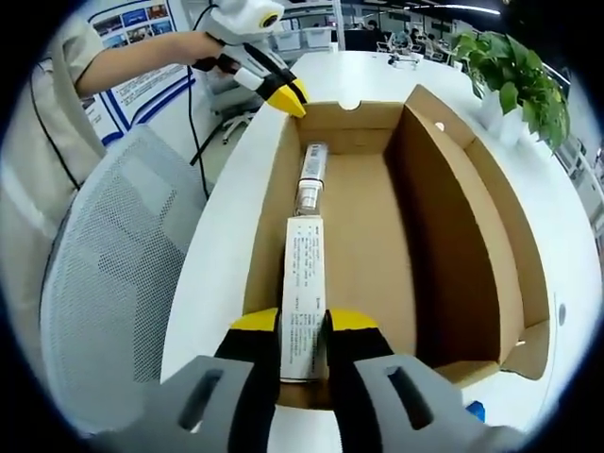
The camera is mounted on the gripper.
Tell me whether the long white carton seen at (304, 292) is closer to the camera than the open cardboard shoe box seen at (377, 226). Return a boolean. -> True
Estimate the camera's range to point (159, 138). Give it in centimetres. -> That's 21.5 centimetres.
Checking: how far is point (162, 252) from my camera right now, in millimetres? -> About 229 millimetres.
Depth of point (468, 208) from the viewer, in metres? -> It's roughly 0.111 metres from the lens.
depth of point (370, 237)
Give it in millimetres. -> 203 millimetres.
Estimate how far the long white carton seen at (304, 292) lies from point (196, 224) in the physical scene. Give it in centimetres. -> Somewhere around 22.7 centimetres.
